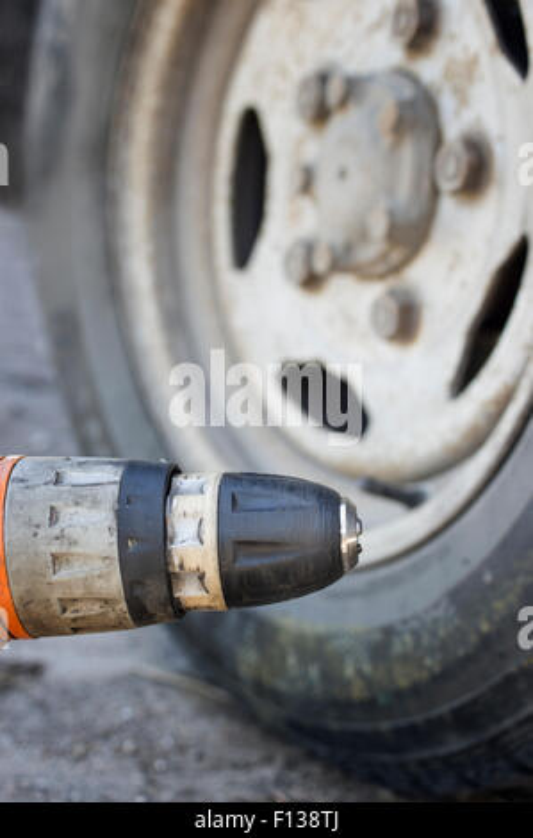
Give me the longest visible dimension of the black rubber chuck grip at column 145, row 542. Use cm. 5.3
how wide the lug nut at column 460, row 166 is (cm)? 2.4
Give an estimate of the overall length of the rim hole at column 494, row 316. Use cm. 7.5
how big is the wheel hub lengthwise
Use cm. 8.8
what is distance of the rim hole at column 494, row 316 to the camera
Use cm. 65.7
